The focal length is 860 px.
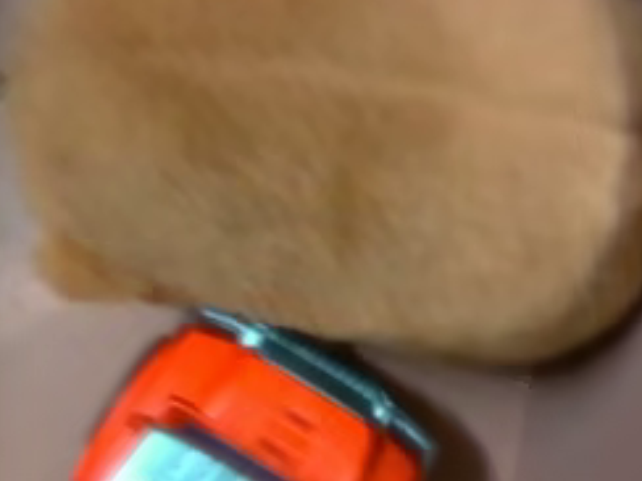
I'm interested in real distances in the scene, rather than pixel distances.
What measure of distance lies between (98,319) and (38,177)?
7.9cm

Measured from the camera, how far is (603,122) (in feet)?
0.382

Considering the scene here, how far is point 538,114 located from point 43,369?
12.4cm

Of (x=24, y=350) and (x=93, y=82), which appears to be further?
(x=24, y=350)

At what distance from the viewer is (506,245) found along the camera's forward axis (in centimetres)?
11.6

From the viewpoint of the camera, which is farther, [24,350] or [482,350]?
[24,350]

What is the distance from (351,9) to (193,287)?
0.141 feet

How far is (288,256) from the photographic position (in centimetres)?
11.5

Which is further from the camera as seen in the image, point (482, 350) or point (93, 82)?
point (482, 350)

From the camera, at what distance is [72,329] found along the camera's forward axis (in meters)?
0.188

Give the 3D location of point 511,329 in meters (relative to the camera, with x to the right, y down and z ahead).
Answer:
(0.027, 0.013, 0.125)

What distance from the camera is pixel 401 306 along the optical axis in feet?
0.394

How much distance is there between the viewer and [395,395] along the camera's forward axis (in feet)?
0.613

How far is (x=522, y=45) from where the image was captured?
0.375ft

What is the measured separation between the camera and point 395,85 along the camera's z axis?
4.28 inches

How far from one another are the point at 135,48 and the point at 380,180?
0.115ft

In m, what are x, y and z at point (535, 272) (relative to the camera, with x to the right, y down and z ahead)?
(0.028, 0.004, 0.118)

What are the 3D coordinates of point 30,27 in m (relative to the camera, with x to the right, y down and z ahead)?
(-0.039, -0.029, 0.113)

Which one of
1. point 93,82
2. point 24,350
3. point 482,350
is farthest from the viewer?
point 24,350

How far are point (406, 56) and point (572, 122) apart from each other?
0.078ft

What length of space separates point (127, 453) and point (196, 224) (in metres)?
0.035

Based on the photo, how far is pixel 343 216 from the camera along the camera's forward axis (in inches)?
4.43

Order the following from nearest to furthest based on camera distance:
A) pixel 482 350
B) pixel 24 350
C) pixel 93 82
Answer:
pixel 93 82 → pixel 482 350 → pixel 24 350
